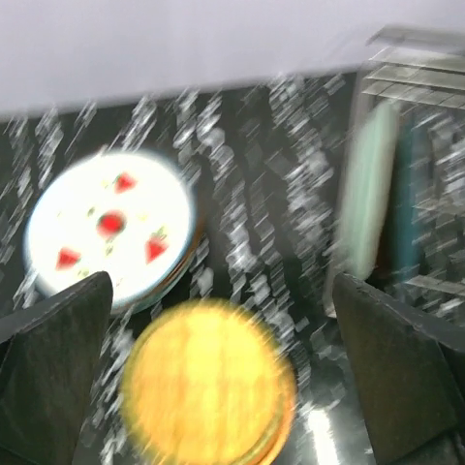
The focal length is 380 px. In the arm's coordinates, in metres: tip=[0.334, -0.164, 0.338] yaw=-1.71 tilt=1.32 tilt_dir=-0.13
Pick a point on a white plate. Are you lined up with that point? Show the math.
White plate: pixel (117, 213)
Going straight down, the gripper lands at: (240, 373)
Gap right in the image ≈ -0.155 m
Gap up in the image ≈ 0.189 m
Image right, in the arm's axes = (cos(yaw), sin(yaw)) = (cos(-1.71), sin(-1.71)) = (-0.139, -0.990)
Image up, in the arm's axes = (-sin(yaw), cos(yaw)) = (0.990, -0.139)
Move = gap right * image right + gap up * image up = -0.155 * (-0.139, -0.990) + 0.189 * (0.990, -0.139) = (0.209, 0.127) m
Target = tip + move = (0.334, -0.164) + (0.209, 0.127) = (0.543, -0.037) m
Distance to move = sqrt(0.209^2 + 0.127^2) = 0.245 m
Lined up (within 0.02 m)? 0.245 >= 0.02, so no
